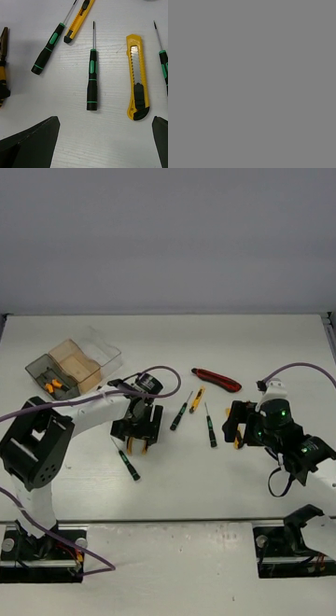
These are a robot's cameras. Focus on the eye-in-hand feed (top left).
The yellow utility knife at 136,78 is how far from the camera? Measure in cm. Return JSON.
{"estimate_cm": 24.6}
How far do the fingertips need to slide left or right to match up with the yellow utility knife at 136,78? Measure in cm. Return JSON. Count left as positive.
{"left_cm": -4.7}
